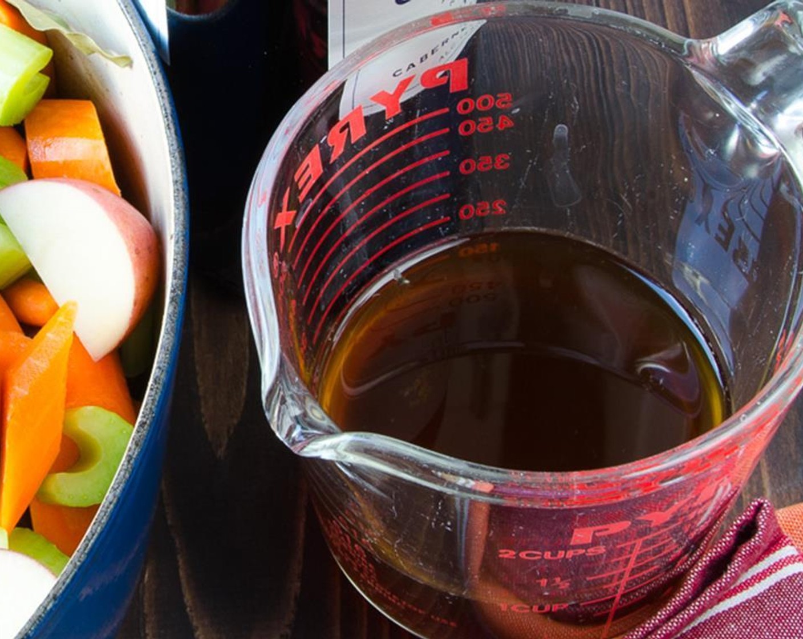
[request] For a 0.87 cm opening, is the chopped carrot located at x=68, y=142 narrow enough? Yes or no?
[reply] No.
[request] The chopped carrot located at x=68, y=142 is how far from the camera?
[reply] 43.1 cm.
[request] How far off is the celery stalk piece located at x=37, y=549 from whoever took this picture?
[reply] 40.4 cm.
